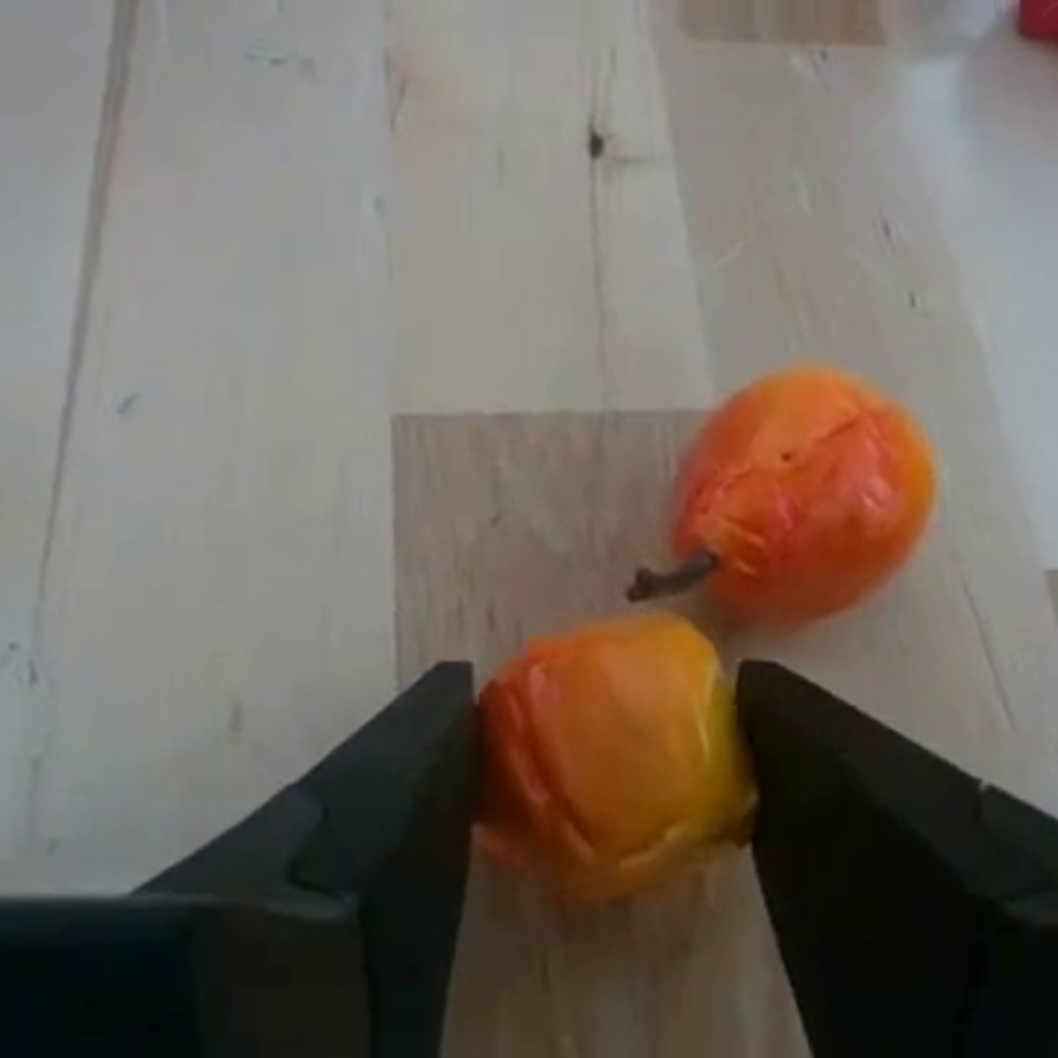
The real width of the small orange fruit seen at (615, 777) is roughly 2.6 cm.
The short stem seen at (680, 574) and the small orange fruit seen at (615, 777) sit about 2.5 cm from each other.
